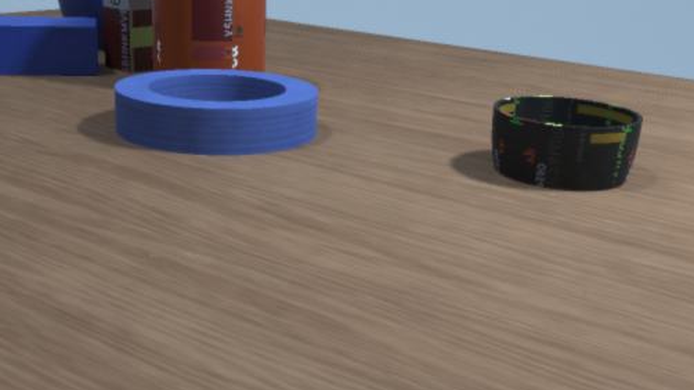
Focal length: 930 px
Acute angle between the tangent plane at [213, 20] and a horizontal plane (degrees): 90
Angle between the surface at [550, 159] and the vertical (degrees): 6
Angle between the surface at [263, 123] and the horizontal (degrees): 90
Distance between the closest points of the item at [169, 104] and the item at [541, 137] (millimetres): 97
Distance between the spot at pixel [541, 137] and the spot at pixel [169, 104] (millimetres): 183
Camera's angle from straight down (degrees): 73
